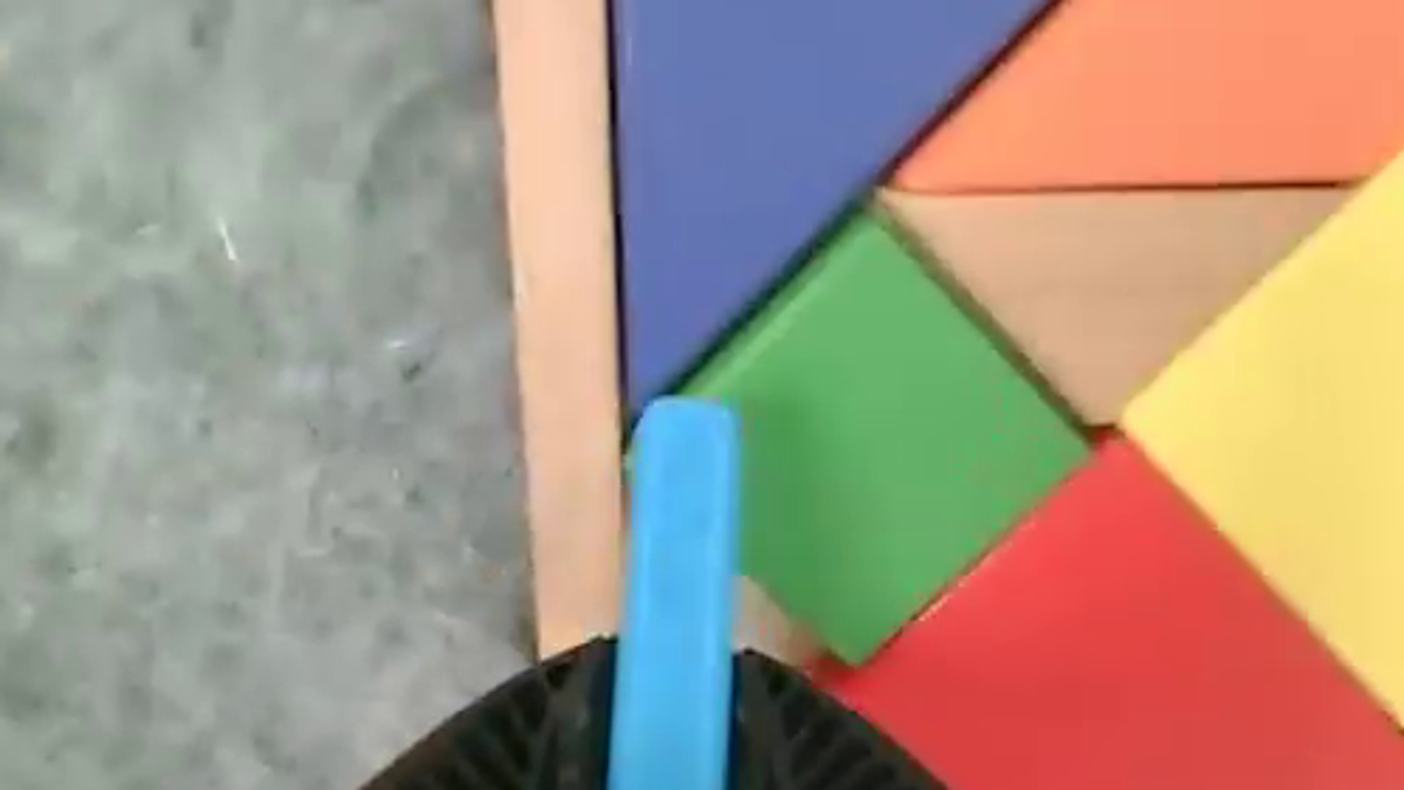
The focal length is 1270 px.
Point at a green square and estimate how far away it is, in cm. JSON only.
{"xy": [906, 430], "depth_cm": 13.7}
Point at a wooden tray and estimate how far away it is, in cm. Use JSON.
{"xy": [548, 232], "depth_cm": 12.7}
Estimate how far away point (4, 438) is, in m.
0.134
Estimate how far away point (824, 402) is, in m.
0.135
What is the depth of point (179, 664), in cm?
14.6
